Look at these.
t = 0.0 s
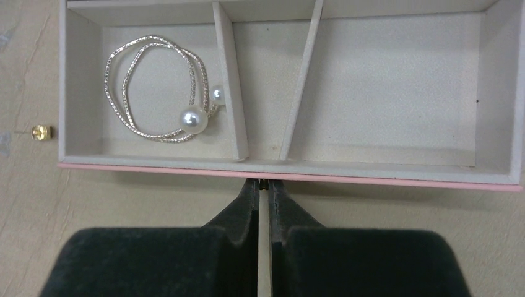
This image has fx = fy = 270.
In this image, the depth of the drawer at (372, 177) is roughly 4.7 inches.
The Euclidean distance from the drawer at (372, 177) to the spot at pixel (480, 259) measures 3.5 inches.
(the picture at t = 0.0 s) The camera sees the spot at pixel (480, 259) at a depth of 5.7 inches.
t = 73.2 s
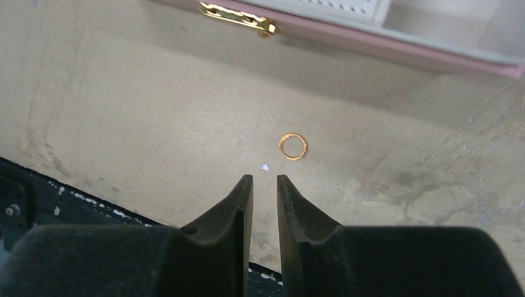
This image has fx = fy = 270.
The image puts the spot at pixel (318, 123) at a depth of 7.8 inches.
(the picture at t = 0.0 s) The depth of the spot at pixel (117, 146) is 6.5 inches.
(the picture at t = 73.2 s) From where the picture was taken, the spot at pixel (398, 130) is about 7.3 inches away.
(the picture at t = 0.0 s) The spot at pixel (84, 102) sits 6.1 inches from the camera.
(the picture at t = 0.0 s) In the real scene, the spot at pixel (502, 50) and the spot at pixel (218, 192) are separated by 6.3 inches, point to point.
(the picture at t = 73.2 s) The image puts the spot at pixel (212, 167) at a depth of 9.2 inches.
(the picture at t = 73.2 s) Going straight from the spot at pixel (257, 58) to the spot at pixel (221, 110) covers 2.0 inches.
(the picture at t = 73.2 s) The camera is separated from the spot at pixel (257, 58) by 7.7 inches.
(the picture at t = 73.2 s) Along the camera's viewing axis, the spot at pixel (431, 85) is 6.7 inches out.
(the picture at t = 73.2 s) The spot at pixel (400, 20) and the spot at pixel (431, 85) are 2.4 inches apart.
